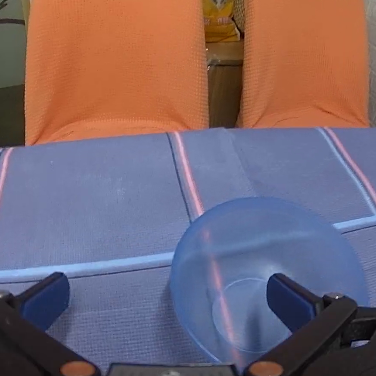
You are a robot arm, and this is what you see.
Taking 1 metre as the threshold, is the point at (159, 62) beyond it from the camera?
No.
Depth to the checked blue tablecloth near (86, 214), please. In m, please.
About 0.205 metres from the camera.
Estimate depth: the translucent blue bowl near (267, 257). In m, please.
It's 0.183 metres away.
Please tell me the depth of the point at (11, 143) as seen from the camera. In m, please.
Somewhere near 1.258 metres.
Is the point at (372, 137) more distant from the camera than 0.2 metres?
Yes.
